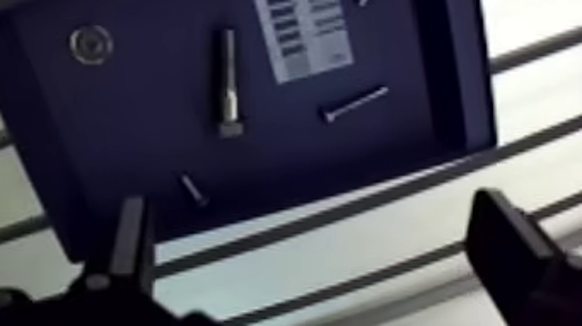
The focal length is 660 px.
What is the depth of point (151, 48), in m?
0.286
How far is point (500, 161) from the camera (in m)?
0.322
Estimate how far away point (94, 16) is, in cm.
28.0
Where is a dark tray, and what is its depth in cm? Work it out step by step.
Pixel: (110, 122)
Edge pixels: (14, 143), (476, 1)
Size in the image = sqrt((476 - 14)^2 + (143 - 1)^2) = 483 px
Real size: about 20.7 cm
Depth = focal length * real size / size in the image = 660 * 20.7 / 483 = 28.3 cm
